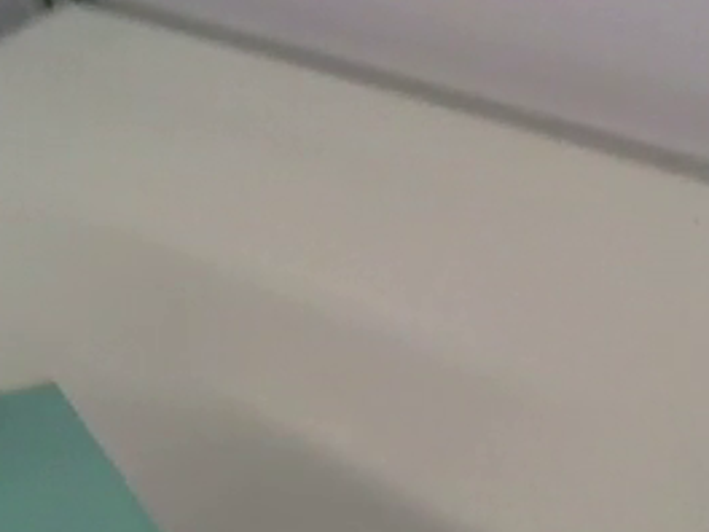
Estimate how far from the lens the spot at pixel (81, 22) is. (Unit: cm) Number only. 83
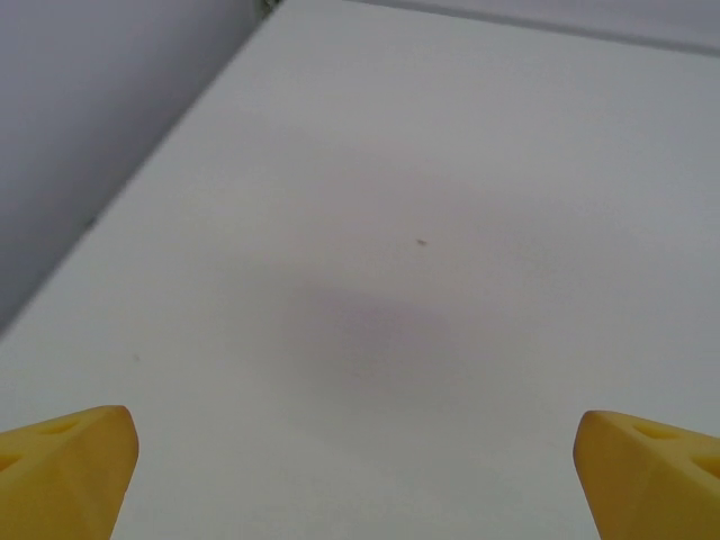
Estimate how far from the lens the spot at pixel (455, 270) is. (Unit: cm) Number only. 28
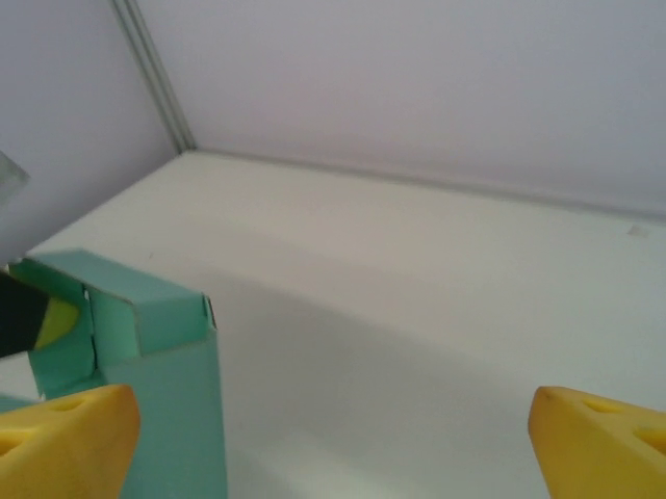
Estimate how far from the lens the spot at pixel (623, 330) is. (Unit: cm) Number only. 36
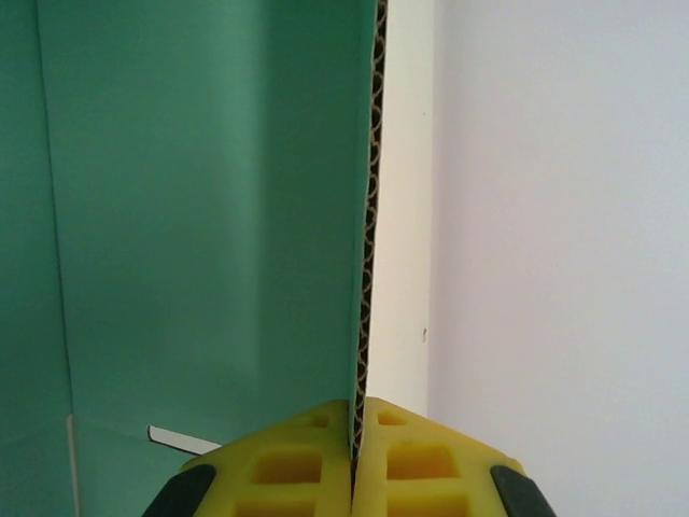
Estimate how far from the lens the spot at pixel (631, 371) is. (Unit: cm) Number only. 49
